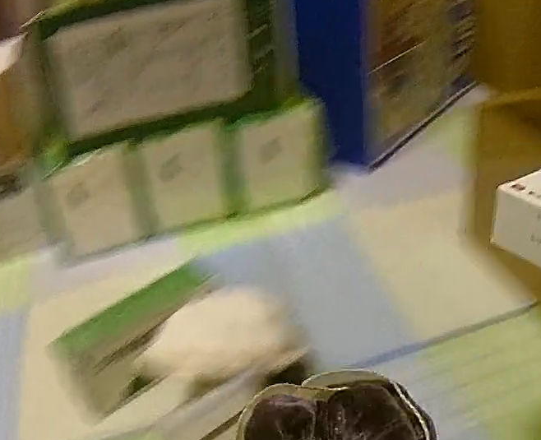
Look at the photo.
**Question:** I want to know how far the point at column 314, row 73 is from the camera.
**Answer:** ~60.0 centimetres

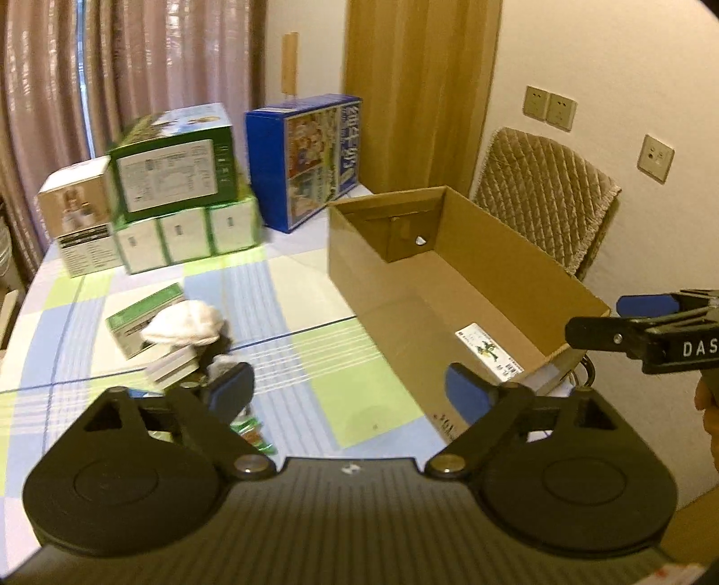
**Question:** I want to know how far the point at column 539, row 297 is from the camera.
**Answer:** ~40.9 centimetres

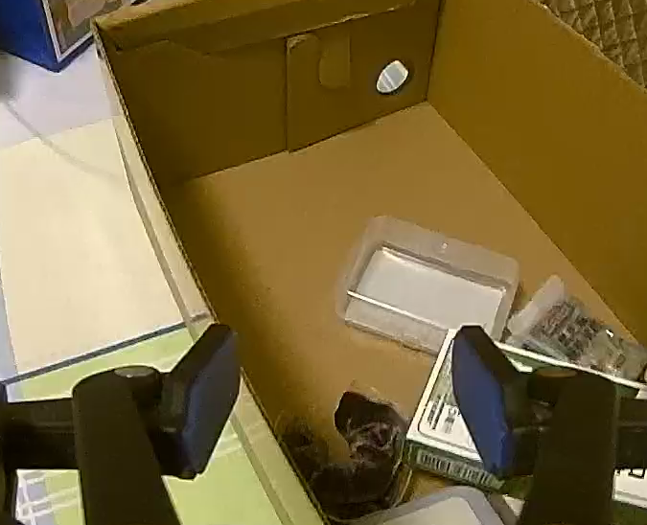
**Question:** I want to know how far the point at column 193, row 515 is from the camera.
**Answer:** ~31.3 centimetres

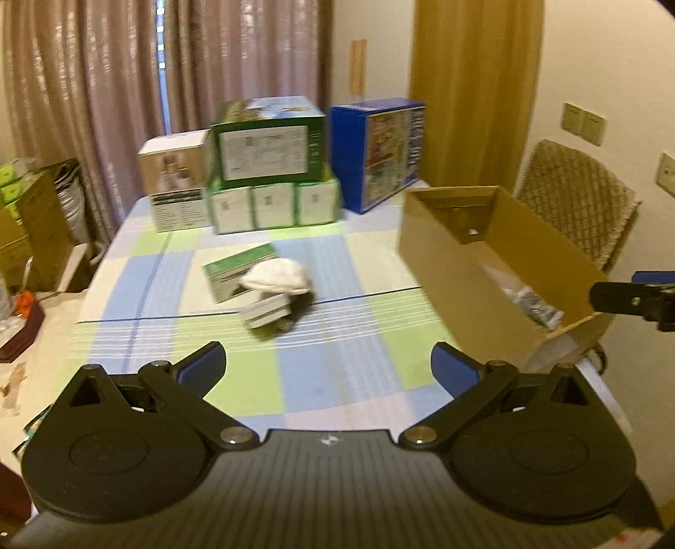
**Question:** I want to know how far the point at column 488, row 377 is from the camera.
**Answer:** ~8.3 centimetres

